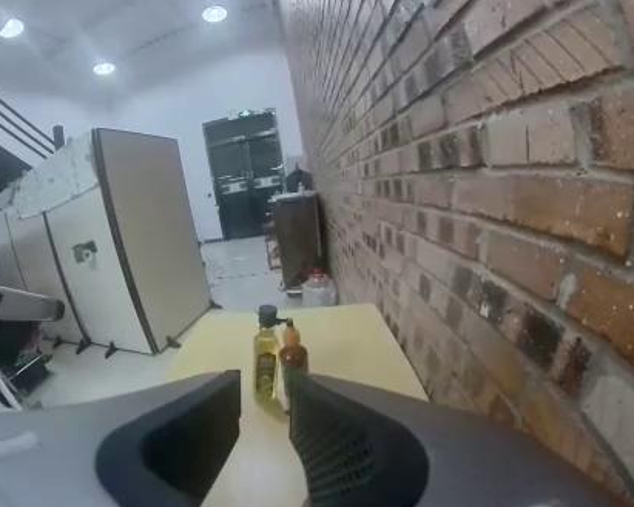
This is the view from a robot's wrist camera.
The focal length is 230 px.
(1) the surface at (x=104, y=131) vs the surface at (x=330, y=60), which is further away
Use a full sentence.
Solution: In terms of distance to the camera, between the surface at (x=104, y=131) and the surface at (x=330, y=60) the larger belongs to the surface at (x=104, y=131).
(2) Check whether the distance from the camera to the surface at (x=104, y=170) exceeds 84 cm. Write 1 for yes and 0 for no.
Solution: 1
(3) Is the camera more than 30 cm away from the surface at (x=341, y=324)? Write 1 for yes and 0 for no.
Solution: 1
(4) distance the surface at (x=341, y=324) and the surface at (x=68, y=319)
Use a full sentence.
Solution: The estimated distance from the surface at (x=68, y=319) to the surface at (x=341, y=324) is 260.7 cm.
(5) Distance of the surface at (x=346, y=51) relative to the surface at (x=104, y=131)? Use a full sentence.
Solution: A string stretched from the surface at (x=104, y=131) to the surface at (x=346, y=51) would measure 163.1 cm.
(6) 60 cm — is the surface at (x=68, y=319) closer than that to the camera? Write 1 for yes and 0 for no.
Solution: 0
